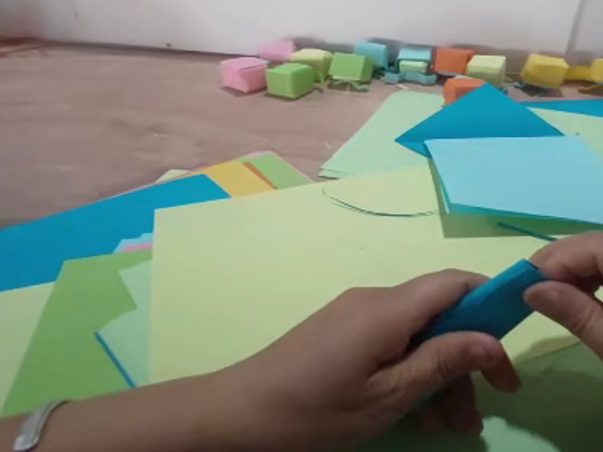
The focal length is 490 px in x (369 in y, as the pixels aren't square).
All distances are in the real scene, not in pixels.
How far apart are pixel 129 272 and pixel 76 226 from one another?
2.97 inches

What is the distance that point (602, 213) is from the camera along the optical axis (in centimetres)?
33.3

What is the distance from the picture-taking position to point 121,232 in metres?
0.381

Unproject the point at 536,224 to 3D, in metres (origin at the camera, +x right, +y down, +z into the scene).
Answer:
(0.165, 0.002, 0.334)

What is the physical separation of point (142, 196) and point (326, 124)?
0.599ft

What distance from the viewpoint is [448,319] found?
8.70 inches

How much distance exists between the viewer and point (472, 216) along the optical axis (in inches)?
13.60

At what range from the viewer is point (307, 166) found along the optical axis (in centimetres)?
42.4

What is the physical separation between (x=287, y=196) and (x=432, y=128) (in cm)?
16.0

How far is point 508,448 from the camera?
239 mm

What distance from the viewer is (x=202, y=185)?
41.6 centimetres

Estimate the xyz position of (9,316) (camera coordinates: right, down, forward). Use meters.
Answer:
(-0.153, 0.058, 0.340)

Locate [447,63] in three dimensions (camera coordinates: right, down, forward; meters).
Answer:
(0.163, -0.243, 0.509)

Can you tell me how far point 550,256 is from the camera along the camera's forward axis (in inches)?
8.02

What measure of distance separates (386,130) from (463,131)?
77 millimetres

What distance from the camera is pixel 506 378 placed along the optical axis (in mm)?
239

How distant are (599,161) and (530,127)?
0.076 meters
